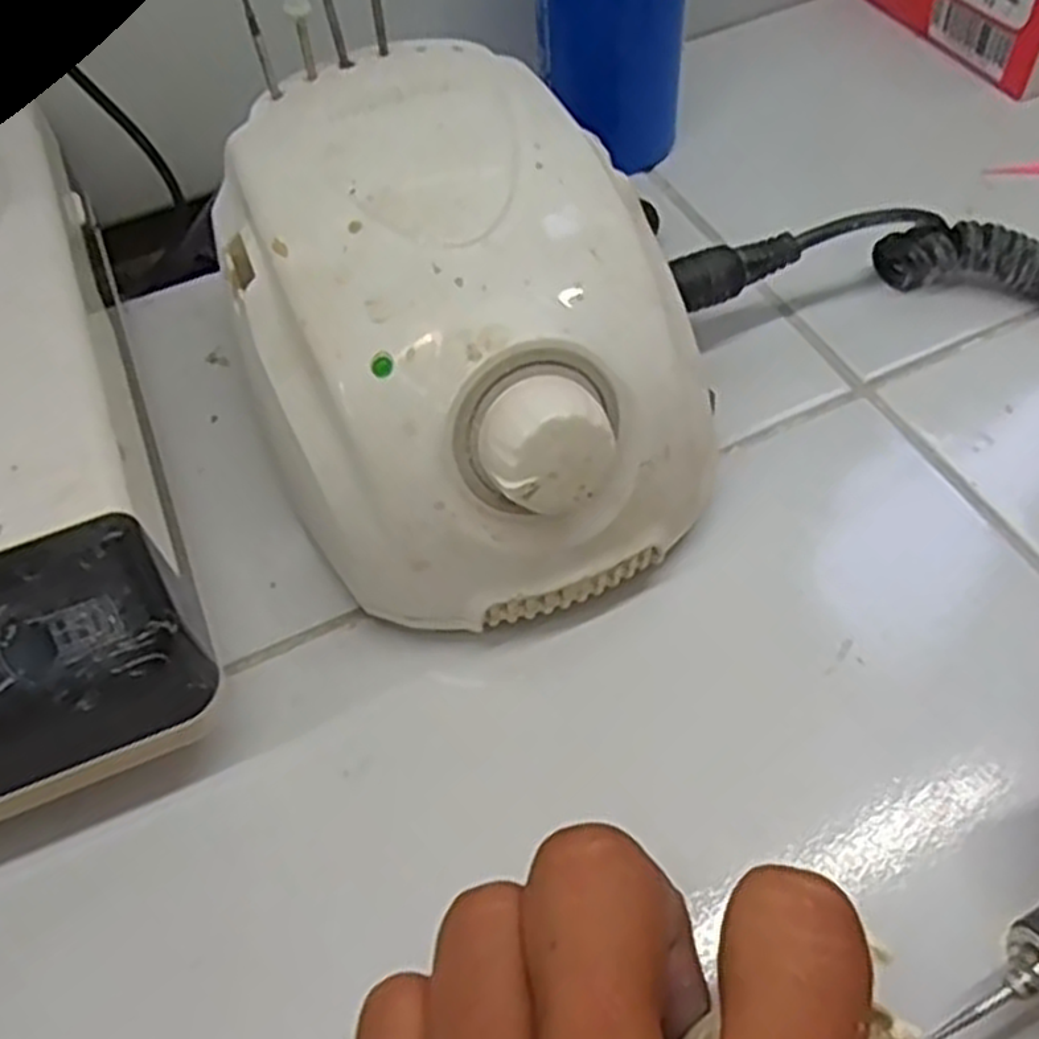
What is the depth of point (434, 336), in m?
0.21
